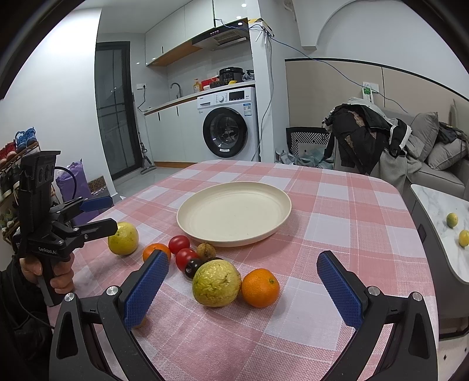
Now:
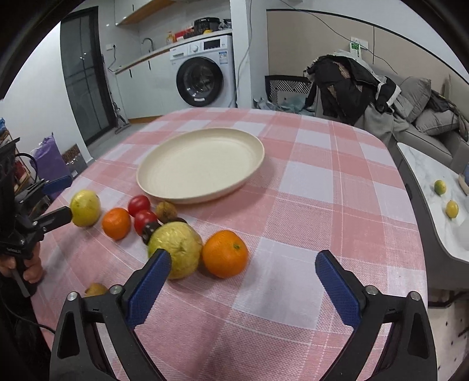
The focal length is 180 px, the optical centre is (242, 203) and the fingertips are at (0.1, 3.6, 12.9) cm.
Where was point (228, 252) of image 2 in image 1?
[264, 285]
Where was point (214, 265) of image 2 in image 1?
[252, 295]
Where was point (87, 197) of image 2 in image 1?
[128, 228]
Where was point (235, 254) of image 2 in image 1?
[270, 287]
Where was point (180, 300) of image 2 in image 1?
[217, 326]
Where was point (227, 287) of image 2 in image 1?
[259, 316]
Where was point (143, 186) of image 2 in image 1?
[183, 227]
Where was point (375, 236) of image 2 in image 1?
[388, 272]
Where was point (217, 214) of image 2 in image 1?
[251, 258]
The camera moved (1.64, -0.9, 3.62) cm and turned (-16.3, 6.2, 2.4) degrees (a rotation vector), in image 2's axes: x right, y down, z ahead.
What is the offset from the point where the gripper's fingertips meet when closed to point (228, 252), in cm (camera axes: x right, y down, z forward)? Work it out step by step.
In image 1: (264, 285)
Lens distortion: too large to triangulate
Depth by eye ≈ 13.7 cm
Right of the camera = (x - centre x) * depth / focal length = (228 - 242) * 13.7 / 180 = -1.1 cm
Down from the camera = (y - centre y) * depth / focal length = (252 - 203) * 13.7 / 180 = 3.7 cm
Offset = (right, down, depth) - fingertips = (-1.1, 3.7, 13.7) - (0.1, 3.6, 12.9) = (-1.2, 0.1, 0.8) cm
Between the fingers? maybe
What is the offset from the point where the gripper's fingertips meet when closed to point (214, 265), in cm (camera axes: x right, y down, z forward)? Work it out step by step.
In image 1: (252, 295)
Lens distortion: too large to triangulate
Depth by eye ≈ 13.6 cm
Right of the camera ≈ -2.2 cm
Down from the camera ≈ 4.9 cm
Offset = (right, down, depth) - fingertips = (-2.2, 4.9, 13.6) - (0.1, 3.6, 12.9) = (-2.3, 1.3, 0.7) cm
Between the fingers? maybe
